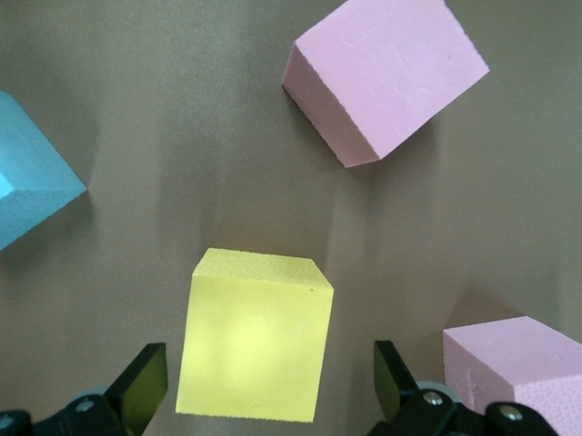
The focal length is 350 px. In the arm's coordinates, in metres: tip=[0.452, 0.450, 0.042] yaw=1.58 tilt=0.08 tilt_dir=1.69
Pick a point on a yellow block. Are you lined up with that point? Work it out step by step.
Yellow block: pixel (255, 355)
Going straight down, the gripper lands at: (270, 347)
Error right in the image ~ -0.007 m
Error up in the image ~ 0.007 m, after correcting for the viewing angle (in raw pixels, the point is below the landing spot)
Image right, in the arm's axes = (cos(yaw), sin(yaw)) = (cos(1.58), sin(1.58)) = (-0.009, 1.000)
Image up, in the arm's axes = (-sin(yaw), cos(yaw)) = (-1.000, -0.009)
Move = error right * image right + error up * image up = -0.007 * (-0.009, 1.000) + 0.007 * (-1.000, -0.009) = (-0.007, -0.007) m
Target = tip + move = (0.452, 0.450) + (-0.007, -0.007) = (0.445, 0.443) m
Length of the move = sqrt((-0.007)**2 + (-0.007)**2) = 0.010 m
Lined up (within 0.02 m)? 0.010 < 0.02, so yes
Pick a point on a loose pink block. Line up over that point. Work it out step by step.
Loose pink block: pixel (382, 82)
Going straight down, the gripper lands at: (270, 347)
Error right in the image ~ 0.048 m
Error up in the image ~ 0.117 m
Image right, in the arm's axes = (cos(yaw), sin(yaw)) = (cos(1.58), sin(1.58)) = (-0.009, 1.000)
Image up, in the arm's axes = (-sin(yaw), cos(yaw)) = (-1.000, -0.009)
Move = error right * image right + error up * image up = 0.048 * (-0.009, 1.000) + 0.117 * (-1.000, -0.009) = (-0.117, 0.047) m
Target = tip + move = (0.452, 0.450) + (-0.117, 0.047) = (0.335, 0.497) m
Length of the move = sqrt((-0.117)**2 + 0.047**2) = 0.126 m
Lined up to begin with (within 0.02 m)? 0.126 >= 0.02, so no
